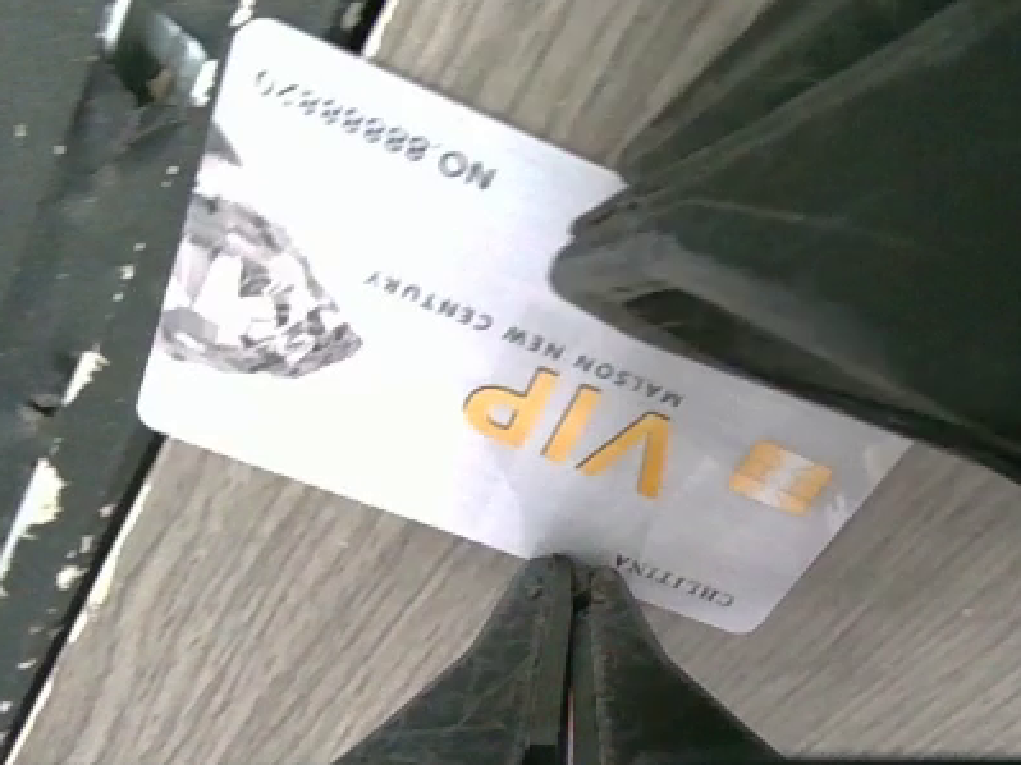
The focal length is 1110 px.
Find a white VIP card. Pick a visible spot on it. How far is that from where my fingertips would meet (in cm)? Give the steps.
Where the fingertips would meet: at (570, 583), depth ≈ 14.9 cm
White VIP card: at (377, 359), depth ≈ 12.8 cm
Forward = object depth − fingertip depth = 12.8 − 14.9 = -2.1 cm
Right of the fingertips ≈ -2.2 cm
Down from the fingertips ≈ -2.8 cm
Total distance = √(forward² + right² + down²) = √((-2.1)² + (-2.2)² + (-2.8)²) = 4.1 cm
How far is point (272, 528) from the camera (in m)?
0.145
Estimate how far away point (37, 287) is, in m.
0.124
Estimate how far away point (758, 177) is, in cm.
7.2
